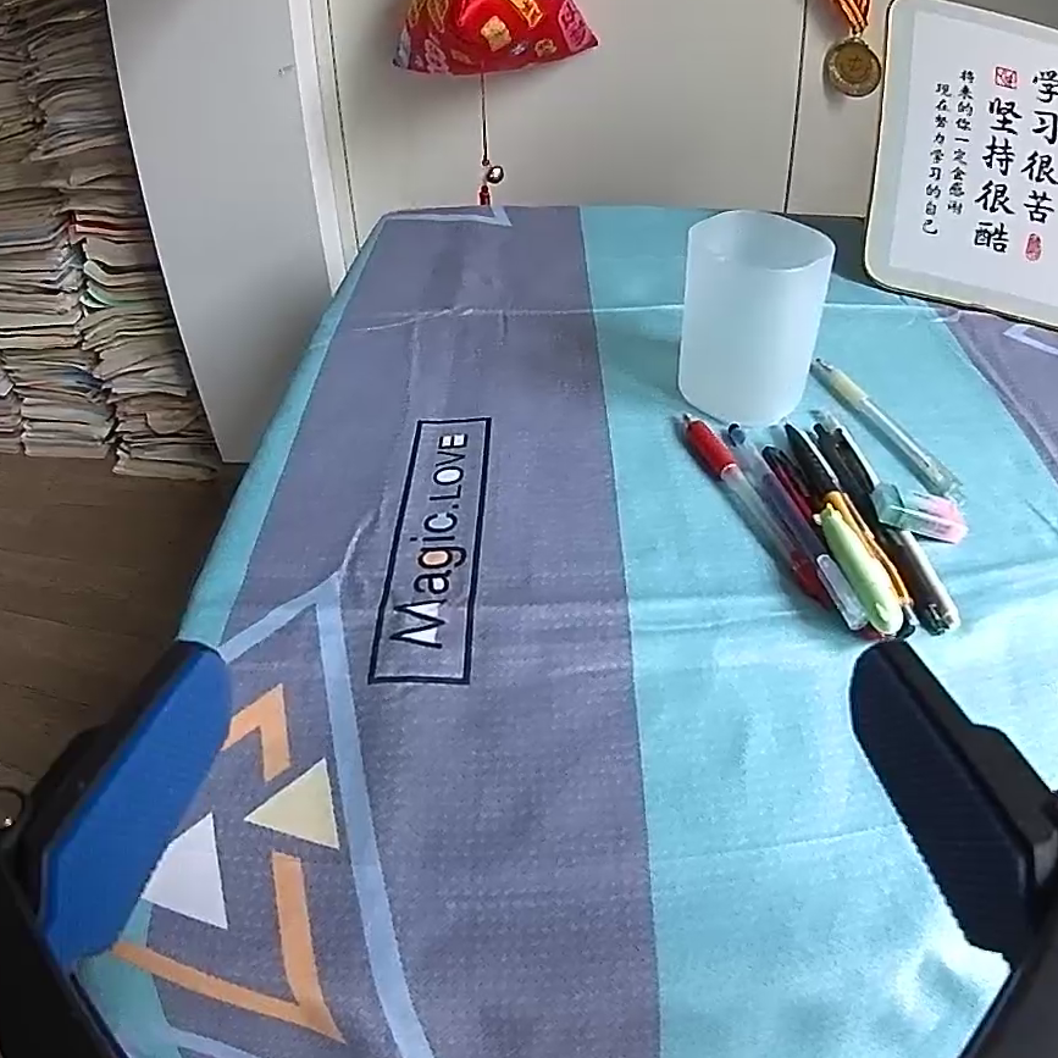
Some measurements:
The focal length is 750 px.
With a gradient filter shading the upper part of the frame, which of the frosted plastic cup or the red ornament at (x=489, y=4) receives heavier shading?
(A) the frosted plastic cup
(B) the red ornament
B
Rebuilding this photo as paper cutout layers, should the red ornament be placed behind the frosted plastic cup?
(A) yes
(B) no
A
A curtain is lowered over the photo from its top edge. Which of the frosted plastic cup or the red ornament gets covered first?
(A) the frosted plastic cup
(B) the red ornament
B
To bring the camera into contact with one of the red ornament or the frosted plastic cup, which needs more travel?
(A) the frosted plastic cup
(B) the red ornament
B
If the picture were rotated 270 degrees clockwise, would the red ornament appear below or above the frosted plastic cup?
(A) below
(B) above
A
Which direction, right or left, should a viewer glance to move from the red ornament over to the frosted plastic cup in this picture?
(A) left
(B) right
B
